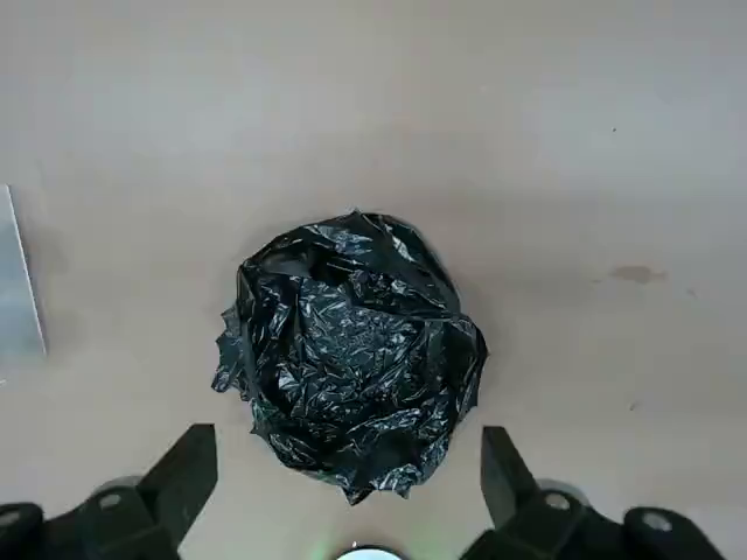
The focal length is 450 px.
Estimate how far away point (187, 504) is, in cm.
12.0
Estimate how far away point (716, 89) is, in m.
0.545
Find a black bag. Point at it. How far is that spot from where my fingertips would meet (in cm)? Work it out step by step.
Where the fingertips would meet: pixel (351, 433), depth ~ 15.6 cm
Black bag: pixel (354, 356), depth ~ 62.0 cm
Forward = object depth - fingertip depth = 62.0 - 15.6 = 46.4 cm
Right of the fingertips ~ -2.1 cm
Down from the fingertips ~ 4.5 cm
Distance = sqrt(forward**2 + right**2 + down**2) = sqrt(46.4**2 + (-2.1)**2 + 4.5**2) = 46.7 cm
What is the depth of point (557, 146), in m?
0.558
